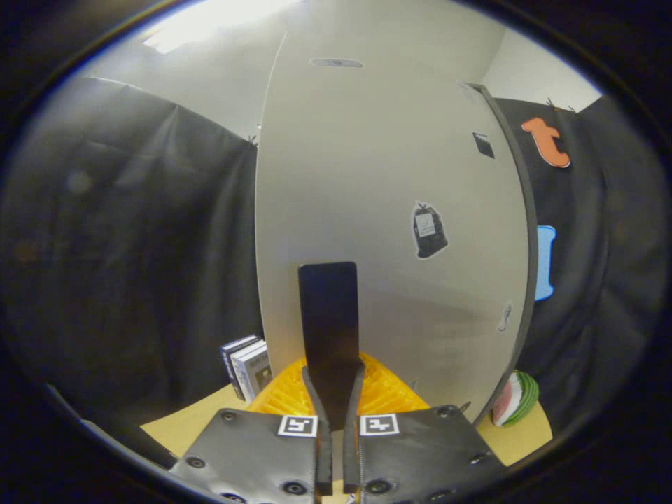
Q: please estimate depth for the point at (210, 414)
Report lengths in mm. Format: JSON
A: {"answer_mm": 474}
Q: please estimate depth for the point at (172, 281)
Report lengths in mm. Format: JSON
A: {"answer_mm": 666}
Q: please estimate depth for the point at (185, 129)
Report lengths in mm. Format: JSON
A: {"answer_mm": 629}
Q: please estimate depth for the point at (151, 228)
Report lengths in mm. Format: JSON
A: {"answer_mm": 583}
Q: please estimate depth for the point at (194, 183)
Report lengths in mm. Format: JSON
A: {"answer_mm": 738}
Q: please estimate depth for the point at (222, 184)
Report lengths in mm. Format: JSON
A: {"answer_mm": 867}
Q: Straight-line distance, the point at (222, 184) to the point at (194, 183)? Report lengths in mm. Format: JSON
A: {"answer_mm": 145}
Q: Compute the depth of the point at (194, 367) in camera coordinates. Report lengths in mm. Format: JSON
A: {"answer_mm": 669}
